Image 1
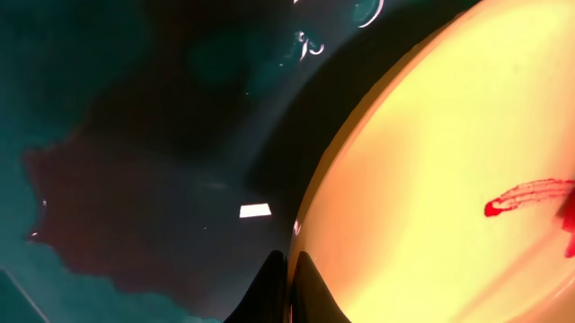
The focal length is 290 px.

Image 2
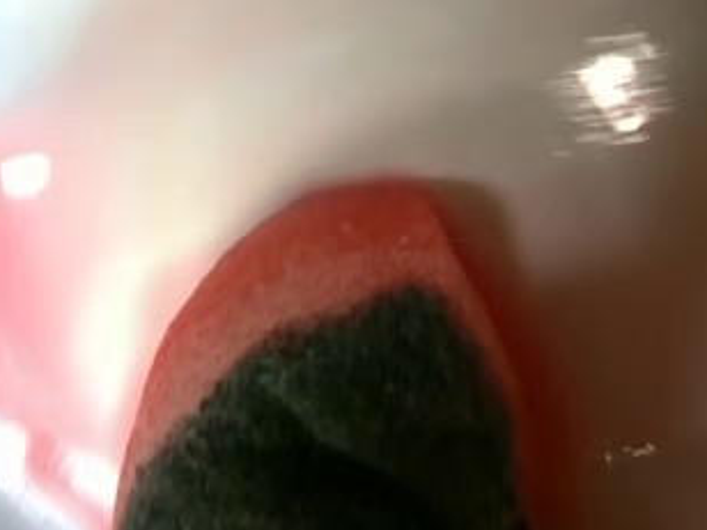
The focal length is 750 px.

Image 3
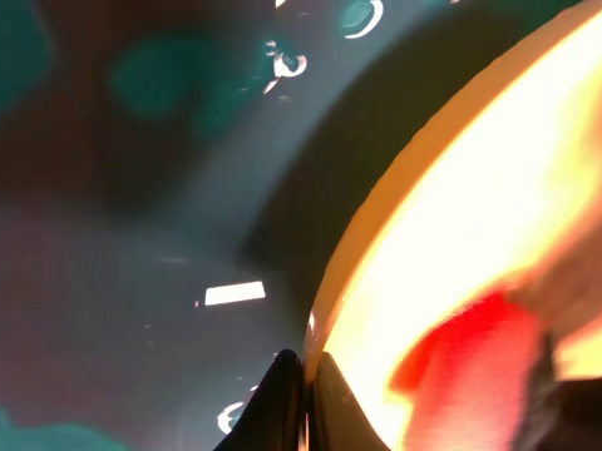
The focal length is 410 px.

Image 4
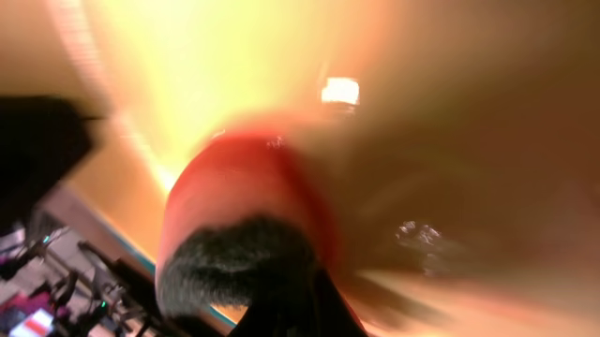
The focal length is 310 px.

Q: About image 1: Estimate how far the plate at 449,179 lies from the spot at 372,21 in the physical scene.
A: 62 millimeters
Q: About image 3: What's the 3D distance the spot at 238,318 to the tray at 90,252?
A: 44 millimeters
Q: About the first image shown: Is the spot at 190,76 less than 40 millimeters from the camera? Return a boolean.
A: false
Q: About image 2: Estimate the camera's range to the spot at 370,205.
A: 91 millimeters
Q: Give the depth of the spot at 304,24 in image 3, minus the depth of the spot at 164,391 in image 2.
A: -24 millimeters
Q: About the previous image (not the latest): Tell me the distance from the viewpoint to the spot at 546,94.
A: 87 millimeters
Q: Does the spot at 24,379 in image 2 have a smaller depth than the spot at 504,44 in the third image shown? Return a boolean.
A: false
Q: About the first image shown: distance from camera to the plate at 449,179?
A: 105 millimeters
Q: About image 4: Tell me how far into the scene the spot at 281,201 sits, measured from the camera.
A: 81 millimeters
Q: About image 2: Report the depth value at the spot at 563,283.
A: 88 millimeters
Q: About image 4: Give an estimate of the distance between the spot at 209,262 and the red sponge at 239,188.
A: 22 millimeters
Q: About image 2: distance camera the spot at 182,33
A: 94 millimeters
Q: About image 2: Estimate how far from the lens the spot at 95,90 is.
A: 102 millimeters
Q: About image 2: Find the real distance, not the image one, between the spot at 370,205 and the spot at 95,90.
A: 40 millimeters
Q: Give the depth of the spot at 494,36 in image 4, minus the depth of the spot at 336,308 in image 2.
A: -49 millimeters
